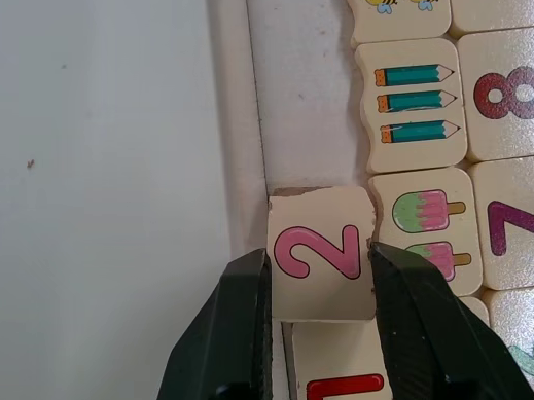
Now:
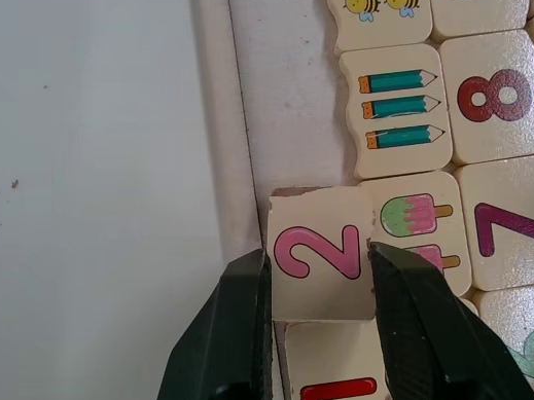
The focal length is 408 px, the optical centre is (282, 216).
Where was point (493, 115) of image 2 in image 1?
[509, 113]
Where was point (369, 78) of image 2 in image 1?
[386, 71]
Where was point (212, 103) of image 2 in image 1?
[225, 91]
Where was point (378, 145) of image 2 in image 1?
[392, 139]
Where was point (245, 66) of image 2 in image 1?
[260, 55]
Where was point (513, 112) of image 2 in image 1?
[530, 110]
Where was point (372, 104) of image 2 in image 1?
[388, 97]
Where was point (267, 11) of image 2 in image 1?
[283, 0]
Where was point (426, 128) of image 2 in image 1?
[441, 123]
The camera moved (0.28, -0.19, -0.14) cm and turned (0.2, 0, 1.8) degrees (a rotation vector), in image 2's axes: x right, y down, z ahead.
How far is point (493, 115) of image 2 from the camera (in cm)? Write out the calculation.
Same point in image 1: (509, 113)
Lens distortion: small
Corrected for the turn = (509, 113) rotated by (-0.2, 0, -1.8) degrees = (505, 107)
Shift in x = 505 - 493 = 12 px
Pixels from centre = 505 - 282 = 223 px
Depth = (focal length * move right - pixels from centre * move ahead) / shift = (408 * 0.28 - 223 * (-0.14)) / 12 = (114.24 - (-31.22)) / 12 = 145.46 / 12 = 12.1 cm
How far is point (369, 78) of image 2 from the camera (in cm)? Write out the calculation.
Same point in image 1: (386, 71)
Lens distortion: small
Corrected for the turn = (386, 71) rotated by (-0.2, 0, -1.8) degrees = (381, 69)
Shift in x = 381 - 369 = 12 px
Pixels from centre = 381 - 282 = 99 px
Depth = (focal length * move right - pixels from centre * move ahead) / shift = (408 * 0.28 - 99 * (-0.14)) / 12 = (114.24 - (-13.86)) / 12 = 128.1 / 12 = 10.7 cm
